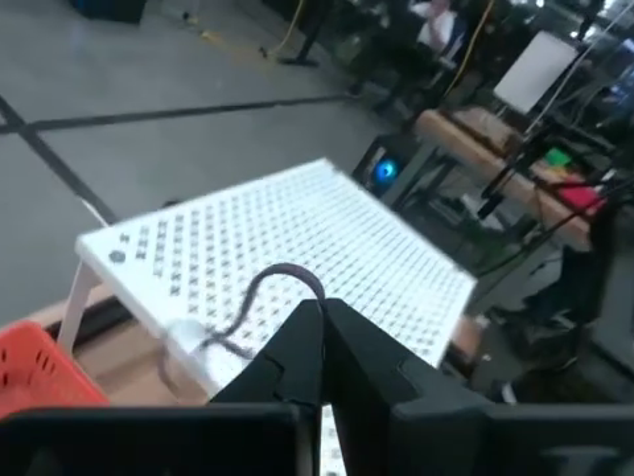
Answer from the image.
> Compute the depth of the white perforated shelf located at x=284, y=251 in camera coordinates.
Approx. 1.1 feet
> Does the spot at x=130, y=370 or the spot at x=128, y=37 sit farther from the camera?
The spot at x=128, y=37
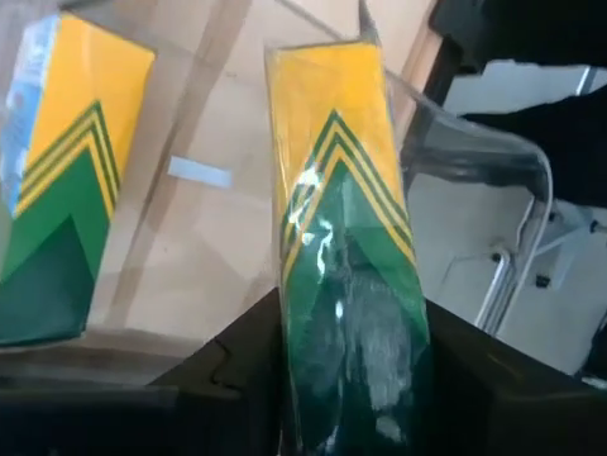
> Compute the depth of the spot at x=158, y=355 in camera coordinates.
Approx. 0.8 feet
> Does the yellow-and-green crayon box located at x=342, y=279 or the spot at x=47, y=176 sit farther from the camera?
The spot at x=47, y=176
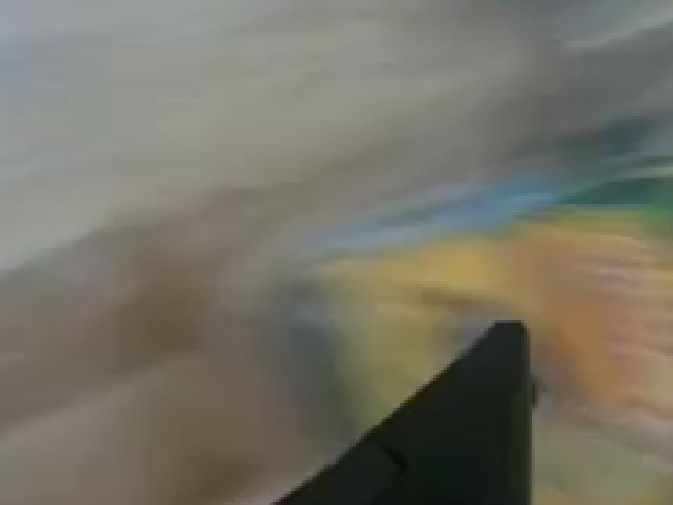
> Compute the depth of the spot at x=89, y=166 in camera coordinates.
Approx. 0.8 feet
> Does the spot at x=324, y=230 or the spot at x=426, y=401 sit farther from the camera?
The spot at x=324, y=230
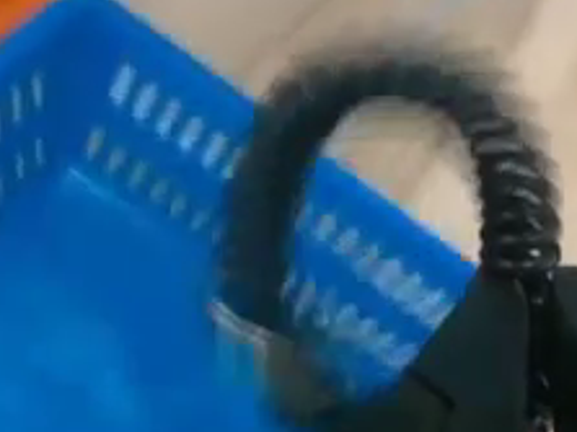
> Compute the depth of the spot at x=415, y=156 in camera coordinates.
Approx. 1.0 feet
